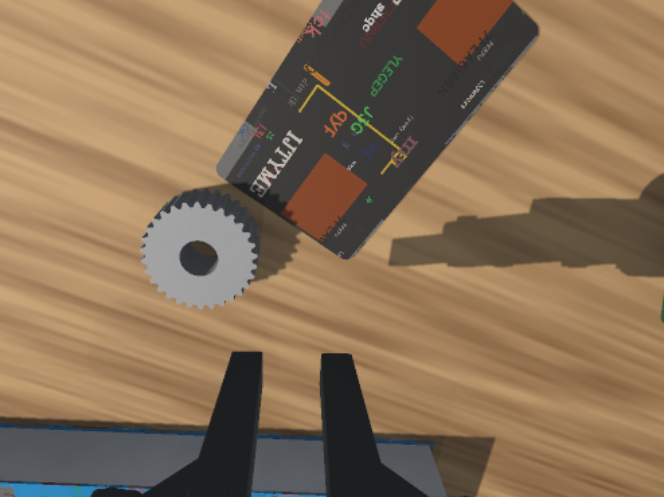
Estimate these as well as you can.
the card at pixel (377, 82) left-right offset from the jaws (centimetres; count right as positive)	2.4
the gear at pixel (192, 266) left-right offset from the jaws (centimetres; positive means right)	-3.2
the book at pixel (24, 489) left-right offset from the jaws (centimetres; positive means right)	-9.5
